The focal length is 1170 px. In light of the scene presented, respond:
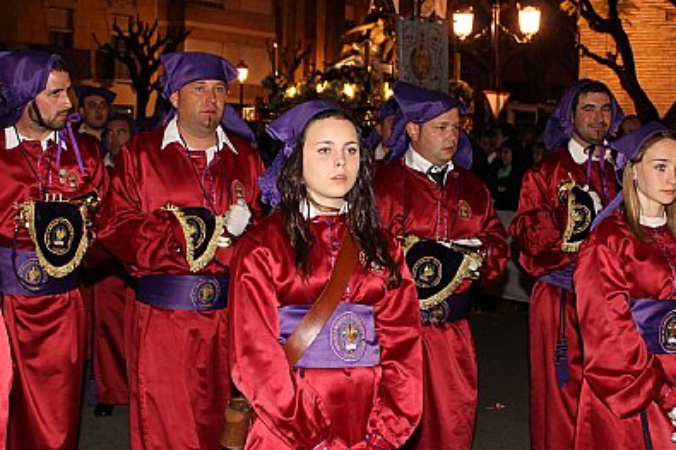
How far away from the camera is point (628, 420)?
15.5ft

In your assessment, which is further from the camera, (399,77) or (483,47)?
(483,47)

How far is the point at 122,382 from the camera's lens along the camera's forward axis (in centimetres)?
912

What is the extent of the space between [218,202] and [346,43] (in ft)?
33.3

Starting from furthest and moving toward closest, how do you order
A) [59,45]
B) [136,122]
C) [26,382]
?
[59,45]
[136,122]
[26,382]

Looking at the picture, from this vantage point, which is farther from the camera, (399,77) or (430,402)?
(399,77)

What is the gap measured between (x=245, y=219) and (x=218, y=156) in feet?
2.06

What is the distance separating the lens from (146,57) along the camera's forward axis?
129 ft

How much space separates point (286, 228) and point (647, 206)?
167 cm

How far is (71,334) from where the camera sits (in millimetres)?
5843

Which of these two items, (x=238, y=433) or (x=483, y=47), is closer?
(x=238, y=433)

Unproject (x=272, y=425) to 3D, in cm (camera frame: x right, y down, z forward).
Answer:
(-22, 66, 388)

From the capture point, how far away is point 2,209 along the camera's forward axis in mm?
5860

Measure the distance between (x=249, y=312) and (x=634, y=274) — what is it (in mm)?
1695

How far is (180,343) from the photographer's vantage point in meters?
5.74

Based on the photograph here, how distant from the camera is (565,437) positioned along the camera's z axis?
662 cm

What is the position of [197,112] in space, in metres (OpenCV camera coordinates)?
(-0.70, -0.57, 5.90)

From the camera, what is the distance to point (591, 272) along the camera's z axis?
15.6ft

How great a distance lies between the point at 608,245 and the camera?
4.75m

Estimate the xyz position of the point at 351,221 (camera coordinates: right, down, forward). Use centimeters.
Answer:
(5, -1, 422)

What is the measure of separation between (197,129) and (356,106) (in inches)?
278

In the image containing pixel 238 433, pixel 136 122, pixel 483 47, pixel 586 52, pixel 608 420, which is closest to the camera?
pixel 238 433

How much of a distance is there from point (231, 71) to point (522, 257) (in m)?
2.04
